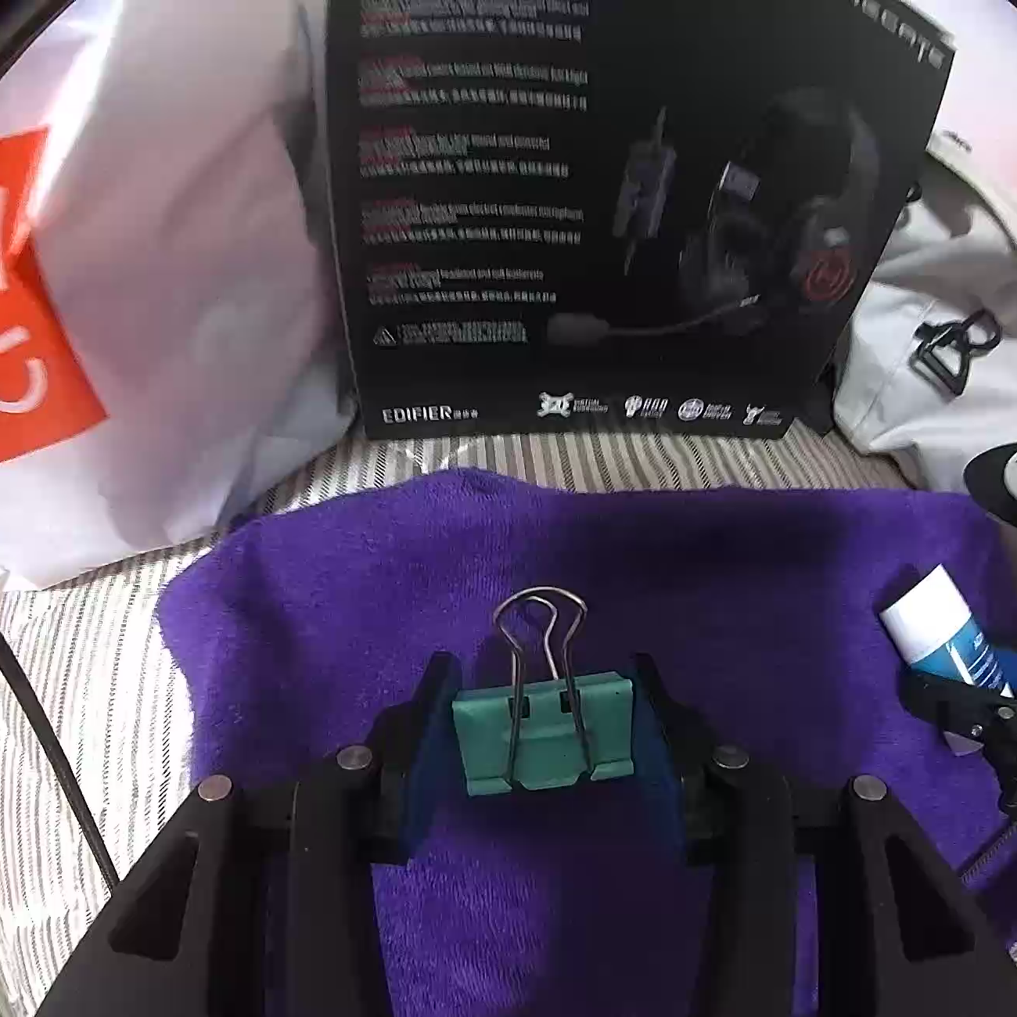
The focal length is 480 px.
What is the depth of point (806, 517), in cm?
15.9
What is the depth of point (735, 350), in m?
0.177
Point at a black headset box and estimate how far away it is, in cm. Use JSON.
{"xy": [598, 213], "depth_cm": 12.5}
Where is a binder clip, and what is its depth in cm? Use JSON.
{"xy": [533, 736], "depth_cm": 10.5}
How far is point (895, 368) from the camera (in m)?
0.178
